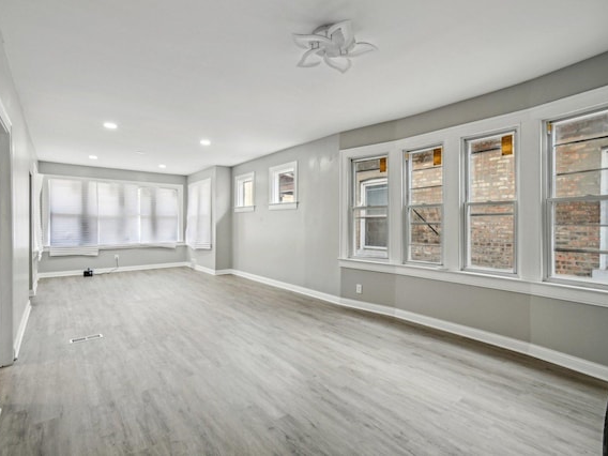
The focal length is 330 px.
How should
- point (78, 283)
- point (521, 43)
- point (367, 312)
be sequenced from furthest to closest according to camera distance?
point (78, 283) → point (367, 312) → point (521, 43)

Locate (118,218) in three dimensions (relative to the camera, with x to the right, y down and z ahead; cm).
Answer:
(-464, -23, 836)

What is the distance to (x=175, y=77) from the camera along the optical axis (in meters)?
3.15

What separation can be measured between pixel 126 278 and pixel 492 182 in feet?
23.7

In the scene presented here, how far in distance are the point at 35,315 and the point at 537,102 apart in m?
6.46

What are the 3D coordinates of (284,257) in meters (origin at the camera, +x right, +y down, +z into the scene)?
(-0.37, 0.56, 6.22)

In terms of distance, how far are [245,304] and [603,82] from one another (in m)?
4.76

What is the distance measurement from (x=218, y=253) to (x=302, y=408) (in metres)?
6.00

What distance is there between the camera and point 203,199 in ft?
27.4

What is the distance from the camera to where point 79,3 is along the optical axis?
2.11 meters

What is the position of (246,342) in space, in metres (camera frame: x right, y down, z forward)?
(-0.60, 1.21, 3.51)

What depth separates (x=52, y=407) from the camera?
230 cm

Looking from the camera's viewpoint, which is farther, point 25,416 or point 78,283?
point 78,283

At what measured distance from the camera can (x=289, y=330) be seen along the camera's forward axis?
3868mm

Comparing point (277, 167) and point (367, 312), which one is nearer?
point (367, 312)

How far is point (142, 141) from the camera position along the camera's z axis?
5644 mm

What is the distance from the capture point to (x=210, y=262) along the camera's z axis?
807 centimetres

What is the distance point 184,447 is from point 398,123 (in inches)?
160

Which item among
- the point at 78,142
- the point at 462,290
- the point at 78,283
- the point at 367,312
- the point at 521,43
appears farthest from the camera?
the point at 78,283

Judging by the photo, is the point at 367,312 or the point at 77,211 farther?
the point at 77,211

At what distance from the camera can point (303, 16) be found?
222 cm

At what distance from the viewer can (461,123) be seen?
3656 millimetres

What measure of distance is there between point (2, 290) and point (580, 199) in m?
5.11
